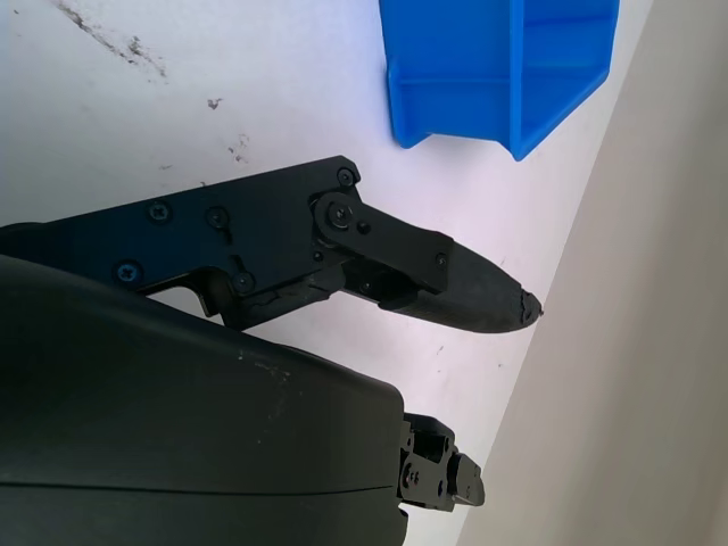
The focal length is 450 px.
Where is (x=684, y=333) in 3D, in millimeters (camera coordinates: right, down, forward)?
(354, 68, 505)

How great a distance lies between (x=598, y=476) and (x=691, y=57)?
527mm

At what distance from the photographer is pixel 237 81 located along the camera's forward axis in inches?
6.24

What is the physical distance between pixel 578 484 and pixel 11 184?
581mm

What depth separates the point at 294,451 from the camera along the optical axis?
0.226 feet

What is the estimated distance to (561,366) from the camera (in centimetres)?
53.5

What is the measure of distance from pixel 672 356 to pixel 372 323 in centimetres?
42.3

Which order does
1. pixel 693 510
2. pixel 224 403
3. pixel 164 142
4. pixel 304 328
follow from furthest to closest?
pixel 693 510, pixel 304 328, pixel 164 142, pixel 224 403

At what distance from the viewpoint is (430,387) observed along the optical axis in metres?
0.348

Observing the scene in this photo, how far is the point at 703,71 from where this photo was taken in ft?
1.810

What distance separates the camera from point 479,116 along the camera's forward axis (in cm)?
20.8

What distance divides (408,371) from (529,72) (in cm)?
22.9

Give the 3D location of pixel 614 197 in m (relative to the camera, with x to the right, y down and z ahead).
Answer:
(0.301, -0.096, 0.553)

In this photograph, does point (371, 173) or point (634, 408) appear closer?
point (371, 173)

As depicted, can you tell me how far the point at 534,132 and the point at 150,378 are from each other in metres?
0.211

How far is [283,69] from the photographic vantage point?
0.172 meters

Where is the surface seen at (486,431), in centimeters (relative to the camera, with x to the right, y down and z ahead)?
(12.3, 17.2, 48.7)

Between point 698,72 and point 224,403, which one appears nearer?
point 224,403

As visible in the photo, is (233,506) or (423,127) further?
(423,127)

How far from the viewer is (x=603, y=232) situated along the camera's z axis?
54.9cm

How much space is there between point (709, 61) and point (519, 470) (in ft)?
1.823

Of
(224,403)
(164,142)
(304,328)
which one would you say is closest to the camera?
(224,403)

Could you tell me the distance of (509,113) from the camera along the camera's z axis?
19.3 cm
